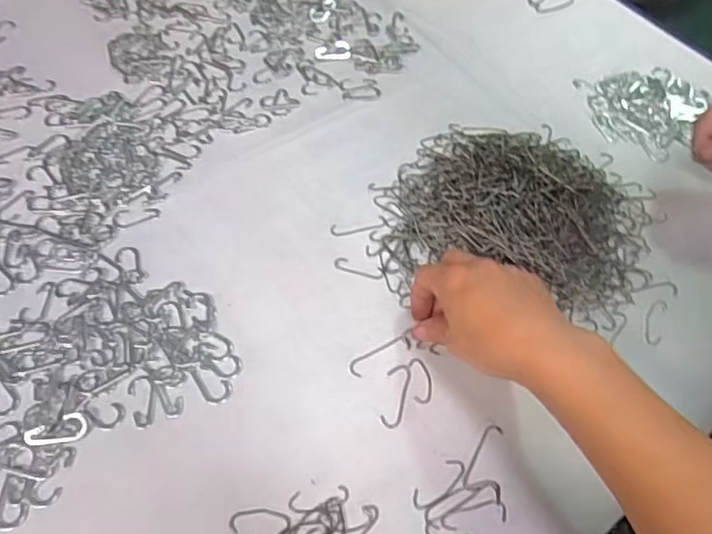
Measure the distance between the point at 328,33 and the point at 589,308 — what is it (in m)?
0.38

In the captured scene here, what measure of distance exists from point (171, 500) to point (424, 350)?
0.19 meters

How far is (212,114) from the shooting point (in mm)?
524

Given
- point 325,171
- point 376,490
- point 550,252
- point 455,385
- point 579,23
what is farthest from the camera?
point 579,23

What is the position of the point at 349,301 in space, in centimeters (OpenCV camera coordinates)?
(-0.5, 2.6, 42.5)

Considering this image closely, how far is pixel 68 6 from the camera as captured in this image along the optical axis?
59.6cm

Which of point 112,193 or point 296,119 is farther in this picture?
point 296,119

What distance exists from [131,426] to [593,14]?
628 millimetres

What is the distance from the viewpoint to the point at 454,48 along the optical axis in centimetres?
58.6

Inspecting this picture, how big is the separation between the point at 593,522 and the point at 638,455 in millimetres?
106

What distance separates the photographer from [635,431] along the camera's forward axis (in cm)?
26.3

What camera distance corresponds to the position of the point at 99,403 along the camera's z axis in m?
0.38

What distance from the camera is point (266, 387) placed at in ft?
1.27

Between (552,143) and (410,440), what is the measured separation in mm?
306

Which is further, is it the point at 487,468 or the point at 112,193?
the point at 112,193

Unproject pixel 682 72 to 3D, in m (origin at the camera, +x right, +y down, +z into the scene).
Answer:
(0.332, -0.198, 0.573)

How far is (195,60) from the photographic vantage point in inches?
22.06

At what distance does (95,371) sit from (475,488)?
0.27 meters

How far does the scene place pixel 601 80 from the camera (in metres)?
0.57

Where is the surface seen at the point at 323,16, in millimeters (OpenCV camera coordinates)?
(-35, -268, 602)

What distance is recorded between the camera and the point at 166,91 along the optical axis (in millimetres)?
537

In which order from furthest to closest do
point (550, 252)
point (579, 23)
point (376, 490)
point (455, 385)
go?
1. point (579, 23)
2. point (550, 252)
3. point (455, 385)
4. point (376, 490)

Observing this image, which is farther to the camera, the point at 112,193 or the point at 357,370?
the point at 112,193
